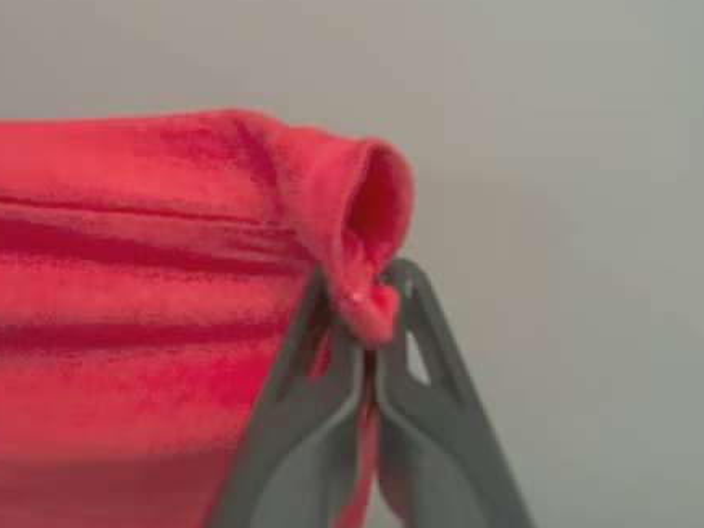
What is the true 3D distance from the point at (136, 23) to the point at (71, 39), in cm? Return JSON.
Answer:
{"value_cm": 2.4}
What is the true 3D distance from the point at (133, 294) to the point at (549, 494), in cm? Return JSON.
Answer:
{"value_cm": 31.7}
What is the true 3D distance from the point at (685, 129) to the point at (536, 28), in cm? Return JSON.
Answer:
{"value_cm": 6.1}
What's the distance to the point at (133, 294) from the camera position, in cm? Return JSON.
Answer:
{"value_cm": 15.1}
